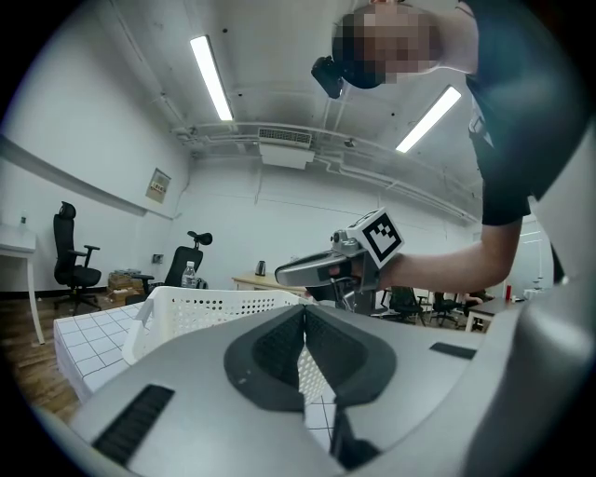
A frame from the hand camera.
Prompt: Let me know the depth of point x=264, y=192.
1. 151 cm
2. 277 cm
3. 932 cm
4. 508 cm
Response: 2

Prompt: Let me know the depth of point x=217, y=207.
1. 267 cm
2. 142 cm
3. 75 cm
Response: 1

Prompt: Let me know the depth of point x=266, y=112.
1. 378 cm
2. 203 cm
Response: 2

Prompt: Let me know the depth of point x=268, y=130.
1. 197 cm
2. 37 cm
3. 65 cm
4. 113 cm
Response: 1

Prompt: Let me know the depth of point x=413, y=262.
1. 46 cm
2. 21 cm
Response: 2

